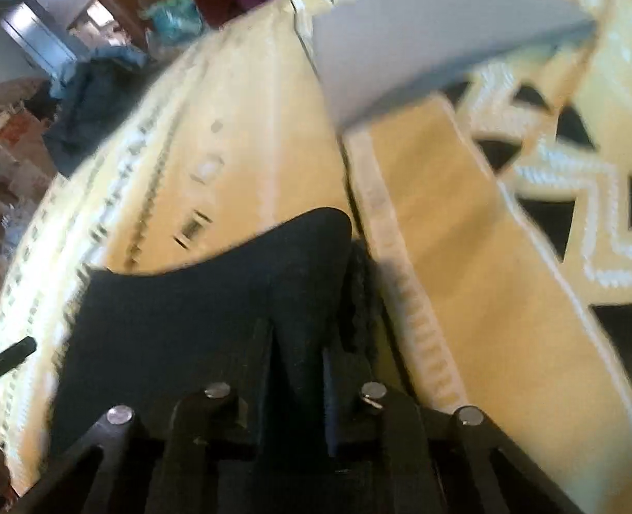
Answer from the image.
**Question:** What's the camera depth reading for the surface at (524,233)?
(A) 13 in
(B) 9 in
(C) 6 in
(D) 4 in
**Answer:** (C) 6 in

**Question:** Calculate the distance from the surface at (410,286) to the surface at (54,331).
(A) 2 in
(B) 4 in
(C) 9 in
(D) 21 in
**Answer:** (D) 21 in

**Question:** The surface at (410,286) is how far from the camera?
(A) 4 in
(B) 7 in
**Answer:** (B) 7 in

